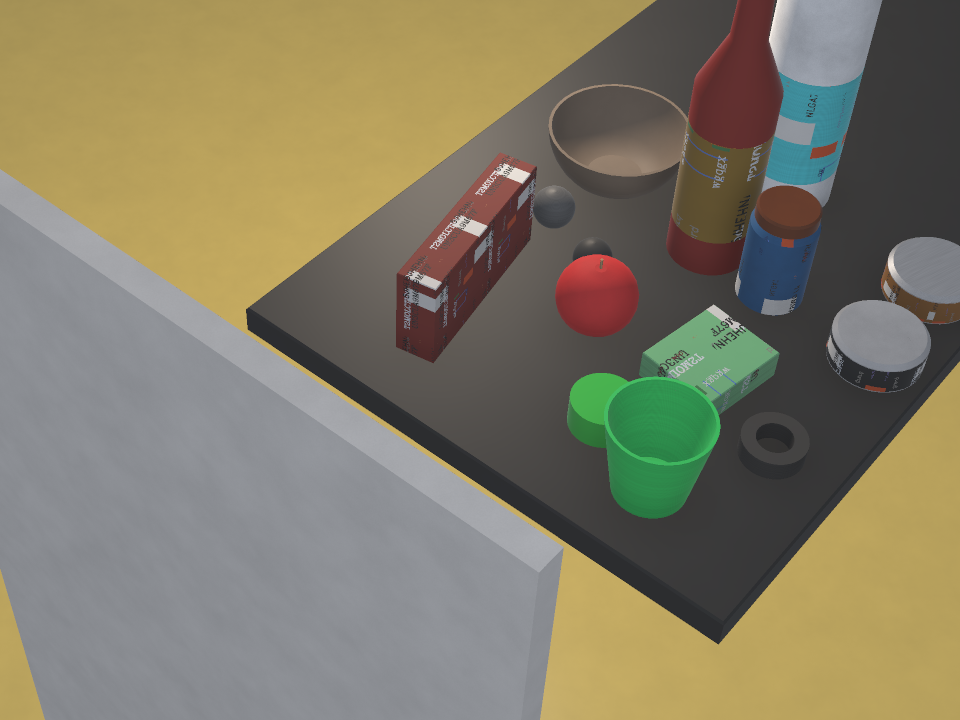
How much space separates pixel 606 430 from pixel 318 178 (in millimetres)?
1482

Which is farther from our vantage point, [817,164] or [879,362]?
[817,164]

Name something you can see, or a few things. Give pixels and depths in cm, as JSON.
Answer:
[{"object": "cup", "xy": [658, 435], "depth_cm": 131.9}, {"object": "bowl", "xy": [617, 139], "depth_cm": 159.7}]

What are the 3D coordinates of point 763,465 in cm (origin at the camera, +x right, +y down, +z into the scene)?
(23.0, 8.6, 132.0)

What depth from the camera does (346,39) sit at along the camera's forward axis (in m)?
2.90

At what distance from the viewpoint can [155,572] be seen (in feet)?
3.69

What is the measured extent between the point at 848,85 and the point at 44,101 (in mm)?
1692

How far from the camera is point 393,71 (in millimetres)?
2843

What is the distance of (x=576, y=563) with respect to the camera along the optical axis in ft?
7.04

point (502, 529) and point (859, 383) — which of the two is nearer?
point (502, 529)

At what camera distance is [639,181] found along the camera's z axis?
149.5 centimetres

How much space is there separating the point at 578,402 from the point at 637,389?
0.07m

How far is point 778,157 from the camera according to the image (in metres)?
1.50

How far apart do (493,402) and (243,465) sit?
0.46m

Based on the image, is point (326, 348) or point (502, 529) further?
point (326, 348)

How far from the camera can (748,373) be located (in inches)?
53.84

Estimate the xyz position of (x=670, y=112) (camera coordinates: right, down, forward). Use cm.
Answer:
(18.4, -23.8, 156.7)

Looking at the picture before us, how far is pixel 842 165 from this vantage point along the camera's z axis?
1.60 meters
